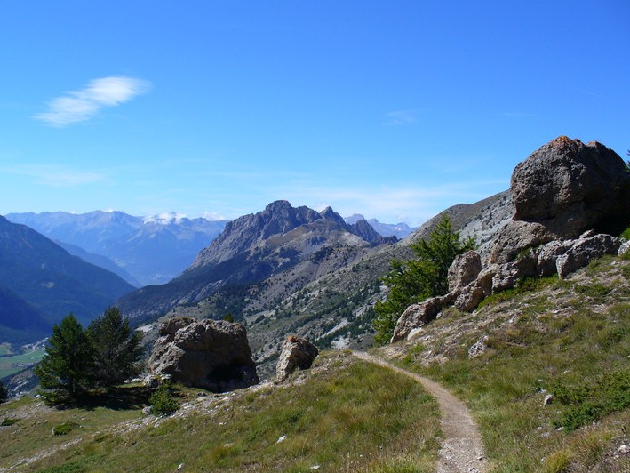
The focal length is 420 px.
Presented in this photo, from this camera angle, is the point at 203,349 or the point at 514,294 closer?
the point at 514,294

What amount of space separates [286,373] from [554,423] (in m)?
18.6

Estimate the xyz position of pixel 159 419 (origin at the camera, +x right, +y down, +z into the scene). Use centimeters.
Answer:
(-1004, 1178, 2699)

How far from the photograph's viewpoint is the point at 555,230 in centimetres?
3051

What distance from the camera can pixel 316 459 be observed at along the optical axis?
548 inches

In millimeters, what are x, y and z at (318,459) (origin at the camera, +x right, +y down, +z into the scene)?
(103, 7272, 13869)

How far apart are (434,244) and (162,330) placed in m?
34.9

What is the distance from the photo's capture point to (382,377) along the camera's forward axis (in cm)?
1974

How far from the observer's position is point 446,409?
50.1 ft

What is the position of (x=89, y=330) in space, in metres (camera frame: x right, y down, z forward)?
(-26.01, 10.81, 47.79)

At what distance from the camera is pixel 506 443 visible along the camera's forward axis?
37.1 feet

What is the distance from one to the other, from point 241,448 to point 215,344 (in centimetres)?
3272

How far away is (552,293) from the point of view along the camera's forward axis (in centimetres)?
2429

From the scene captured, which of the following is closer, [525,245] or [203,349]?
[525,245]

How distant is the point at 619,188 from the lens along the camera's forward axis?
30.4 metres

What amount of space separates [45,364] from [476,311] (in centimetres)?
4254

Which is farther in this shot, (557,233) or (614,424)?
(557,233)

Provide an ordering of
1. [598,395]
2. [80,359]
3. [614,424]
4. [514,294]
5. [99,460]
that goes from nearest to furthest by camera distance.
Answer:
[614,424]
[598,395]
[99,460]
[514,294]
[80,359]

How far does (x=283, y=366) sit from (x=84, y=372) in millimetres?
27757

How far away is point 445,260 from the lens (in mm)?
47114

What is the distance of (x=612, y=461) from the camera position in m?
7.90

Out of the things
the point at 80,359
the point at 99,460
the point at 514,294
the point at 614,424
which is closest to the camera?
the point at 614,424

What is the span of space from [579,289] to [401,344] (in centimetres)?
1205
